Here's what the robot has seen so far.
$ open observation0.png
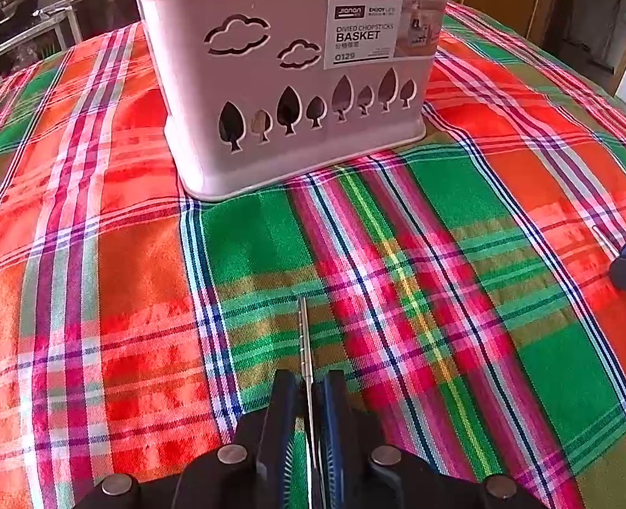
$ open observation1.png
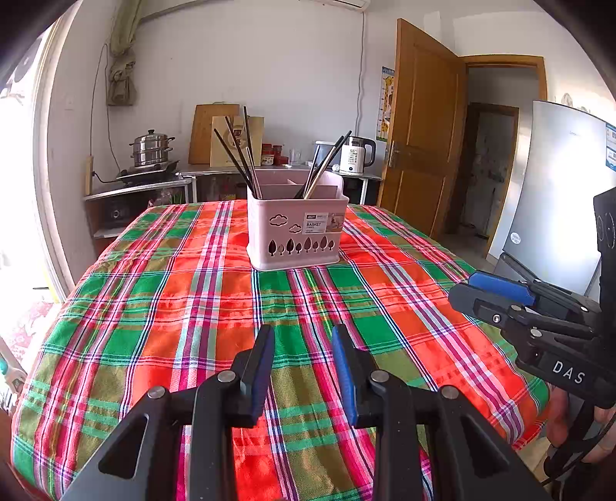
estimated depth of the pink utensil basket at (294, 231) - 34.5 centimeters
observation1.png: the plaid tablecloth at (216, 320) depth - 25.4 centimeters
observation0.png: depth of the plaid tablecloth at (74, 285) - 14.4 centimeters
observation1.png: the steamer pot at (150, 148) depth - 102.4 centimeters
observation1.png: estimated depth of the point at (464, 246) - 262.7 centimeters
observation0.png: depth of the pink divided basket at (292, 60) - 14.5 centimeters
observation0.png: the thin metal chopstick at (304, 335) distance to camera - 13.5 centimeters
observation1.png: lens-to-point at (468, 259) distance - 228.1 centimeters
